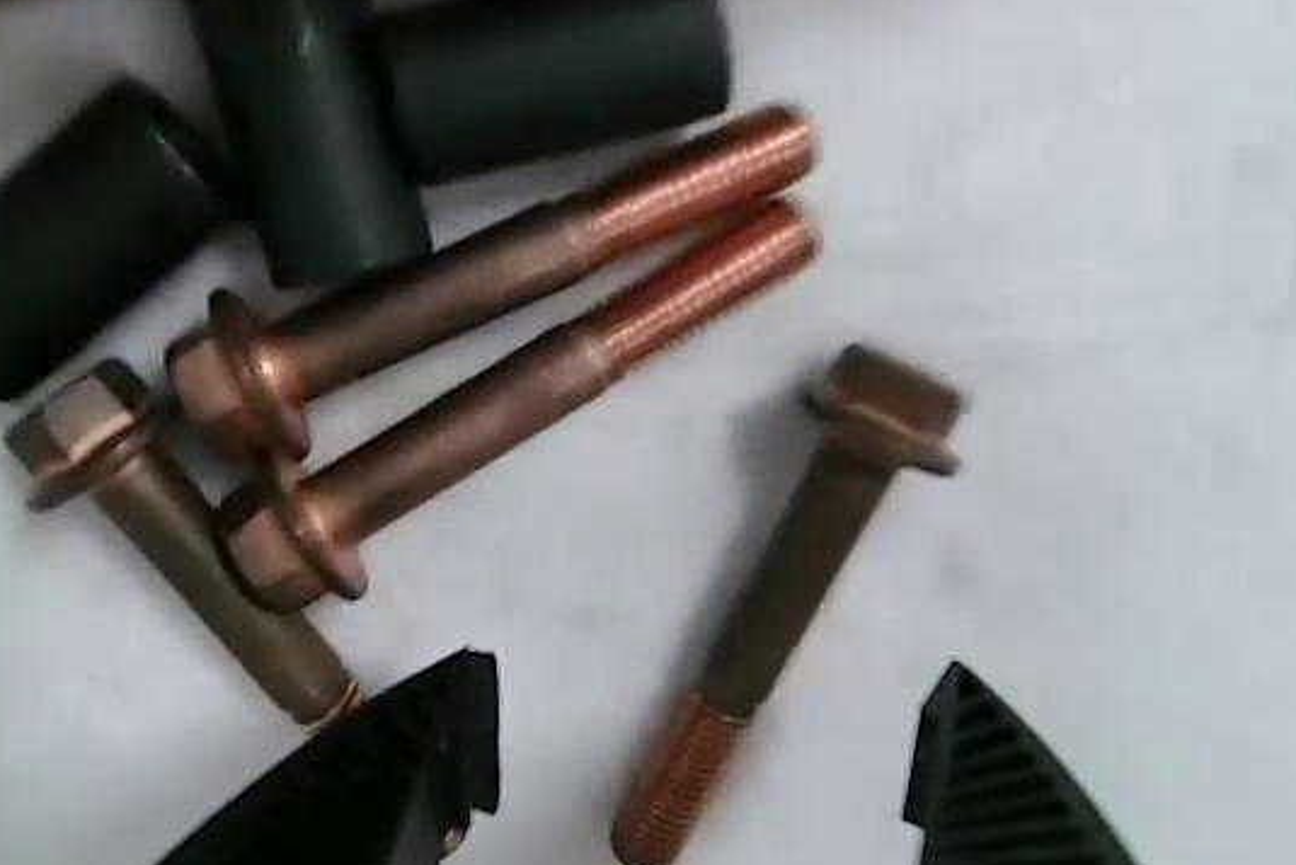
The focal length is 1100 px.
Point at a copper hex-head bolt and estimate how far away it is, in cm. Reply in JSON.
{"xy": [887, 415], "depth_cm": 12.3}
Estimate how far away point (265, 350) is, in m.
0.117
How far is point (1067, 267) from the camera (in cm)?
12.8
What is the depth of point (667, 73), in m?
0.111
